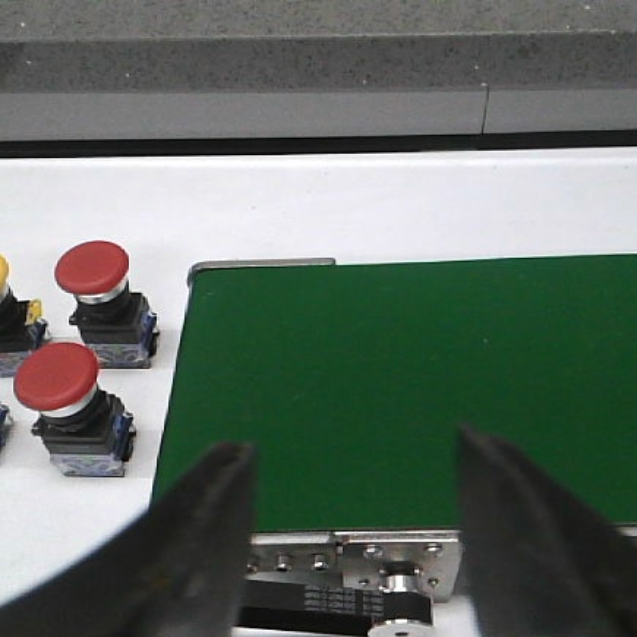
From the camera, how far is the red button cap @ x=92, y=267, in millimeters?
About 378 millimeters.
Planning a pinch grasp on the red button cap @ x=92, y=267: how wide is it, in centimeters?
Roughly 3.7 centimeters.
